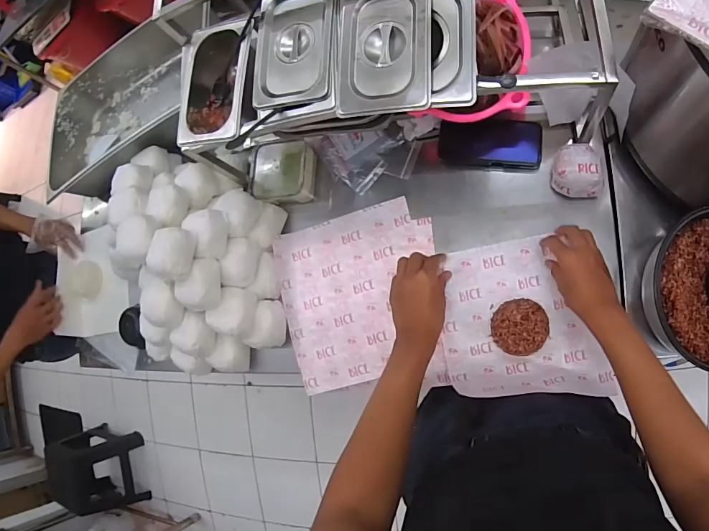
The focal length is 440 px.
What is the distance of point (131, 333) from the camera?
853 mm

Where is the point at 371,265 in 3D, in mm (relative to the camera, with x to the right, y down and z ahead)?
(28, 1, 722)

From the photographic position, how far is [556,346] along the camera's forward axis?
0.615 m

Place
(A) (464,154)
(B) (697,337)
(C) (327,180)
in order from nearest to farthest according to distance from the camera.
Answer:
(B) (697,337)
(A) (464,154)
(C) (327,180)

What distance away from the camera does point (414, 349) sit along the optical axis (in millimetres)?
546

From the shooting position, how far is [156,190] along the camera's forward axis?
0.724 metres

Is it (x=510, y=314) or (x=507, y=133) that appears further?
(x=507, y=133)

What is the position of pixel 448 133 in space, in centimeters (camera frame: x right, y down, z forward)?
(15.6, -23.2, 73.3)

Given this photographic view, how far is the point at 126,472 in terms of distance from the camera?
1.862 metres

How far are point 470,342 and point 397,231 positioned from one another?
214mm

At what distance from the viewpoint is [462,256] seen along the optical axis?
676 mm

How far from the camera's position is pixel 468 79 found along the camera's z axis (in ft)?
1.492

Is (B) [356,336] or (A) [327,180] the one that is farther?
(A) [327,180]

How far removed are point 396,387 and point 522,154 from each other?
1.539ft

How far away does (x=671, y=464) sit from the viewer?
1.079 ft

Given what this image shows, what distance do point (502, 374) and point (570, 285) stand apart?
0.579 ft

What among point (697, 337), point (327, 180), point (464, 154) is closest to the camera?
point (697, 337)

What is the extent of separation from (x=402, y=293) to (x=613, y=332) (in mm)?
287

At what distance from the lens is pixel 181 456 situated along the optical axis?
5.982 ft

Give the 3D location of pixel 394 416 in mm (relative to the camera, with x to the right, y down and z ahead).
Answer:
(42, 175, 491)

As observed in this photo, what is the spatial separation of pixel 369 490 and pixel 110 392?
2111 mm

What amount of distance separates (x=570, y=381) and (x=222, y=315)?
0.555 m

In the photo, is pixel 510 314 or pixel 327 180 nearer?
pixel 510 314
